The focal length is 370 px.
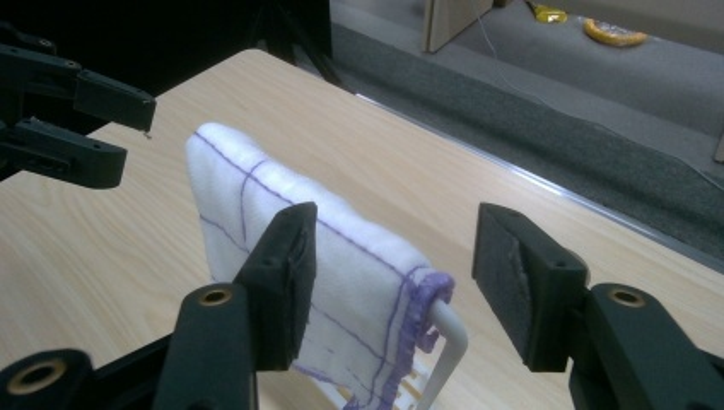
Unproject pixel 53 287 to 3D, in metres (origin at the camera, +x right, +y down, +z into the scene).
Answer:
(-0.291, 0.079, 0.348)

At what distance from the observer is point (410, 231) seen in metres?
0.374

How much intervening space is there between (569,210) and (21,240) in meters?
0.569

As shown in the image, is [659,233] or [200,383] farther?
[659,233]

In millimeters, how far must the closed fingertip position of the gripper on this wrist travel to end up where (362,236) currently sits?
23

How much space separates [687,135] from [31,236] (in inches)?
71.16

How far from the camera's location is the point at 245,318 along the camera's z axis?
0.198 feet

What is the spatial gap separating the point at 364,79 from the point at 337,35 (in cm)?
40.3

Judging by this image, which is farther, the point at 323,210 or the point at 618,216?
the point at 618,216

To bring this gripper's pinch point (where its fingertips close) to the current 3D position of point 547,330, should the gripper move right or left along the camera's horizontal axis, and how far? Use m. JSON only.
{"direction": "right", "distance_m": 0.028}

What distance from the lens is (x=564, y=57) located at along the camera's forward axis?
165.3cm

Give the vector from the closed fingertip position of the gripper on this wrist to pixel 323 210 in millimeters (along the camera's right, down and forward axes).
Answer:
(-23, -4, 24)

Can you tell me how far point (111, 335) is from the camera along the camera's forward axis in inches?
12.56

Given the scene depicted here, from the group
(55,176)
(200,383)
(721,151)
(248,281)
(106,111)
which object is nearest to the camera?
(200,383)

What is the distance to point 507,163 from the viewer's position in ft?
4.180

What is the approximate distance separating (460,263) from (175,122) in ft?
1.324

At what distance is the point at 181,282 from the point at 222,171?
232 millimetres

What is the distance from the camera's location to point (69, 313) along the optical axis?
1.091ft

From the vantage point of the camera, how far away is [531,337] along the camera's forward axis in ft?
0.244

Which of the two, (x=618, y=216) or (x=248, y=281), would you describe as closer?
(x=248, y=281)

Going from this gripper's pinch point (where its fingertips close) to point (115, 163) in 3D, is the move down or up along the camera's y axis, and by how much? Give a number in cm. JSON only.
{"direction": "up", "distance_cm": 2.7}

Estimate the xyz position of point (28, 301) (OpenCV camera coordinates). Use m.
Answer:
(-0.308, 0.089, 0.341)

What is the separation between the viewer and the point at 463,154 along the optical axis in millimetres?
438

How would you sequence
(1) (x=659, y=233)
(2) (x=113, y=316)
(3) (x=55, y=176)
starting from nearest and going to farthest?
(3) (x=55, y=176) < (2) (x=113, y=316) < (1) (x=659, y=233)

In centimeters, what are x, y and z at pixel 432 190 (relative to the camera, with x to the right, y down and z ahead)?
(7.8, -1.6, 40.7)

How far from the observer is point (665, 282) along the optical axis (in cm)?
33.1

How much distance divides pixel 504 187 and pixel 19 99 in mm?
400
